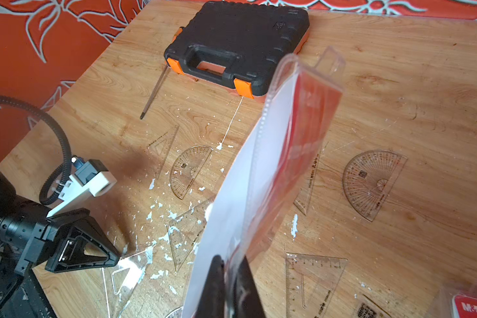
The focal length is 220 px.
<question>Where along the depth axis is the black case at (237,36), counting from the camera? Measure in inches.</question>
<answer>17.1</answer>
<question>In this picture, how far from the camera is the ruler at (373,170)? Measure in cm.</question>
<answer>29.9</answer>
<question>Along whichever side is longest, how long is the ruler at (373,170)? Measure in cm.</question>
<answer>8.9</answer>
